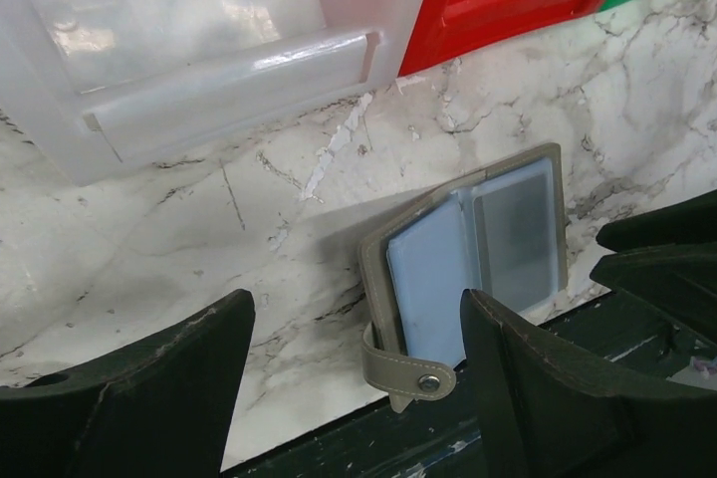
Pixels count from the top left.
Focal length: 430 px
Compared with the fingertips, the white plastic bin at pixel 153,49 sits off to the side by 2.9 in left.
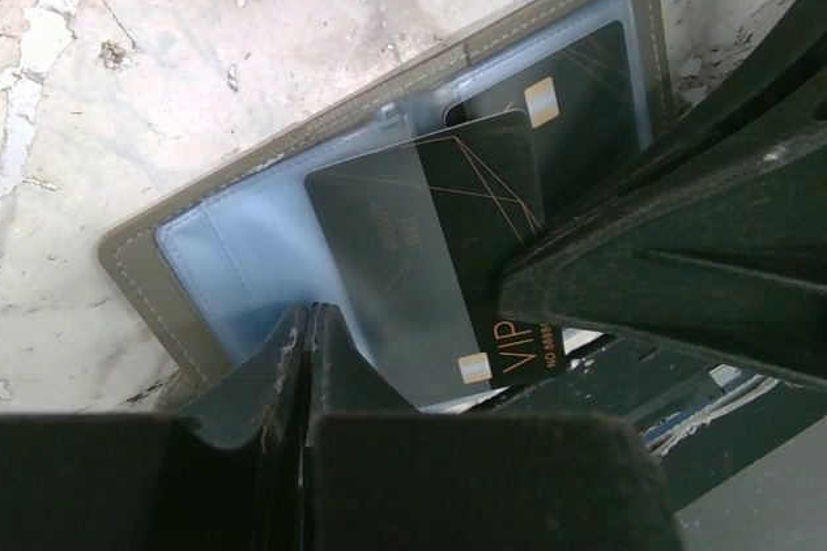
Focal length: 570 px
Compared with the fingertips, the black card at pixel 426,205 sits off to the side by 1.1 in right.
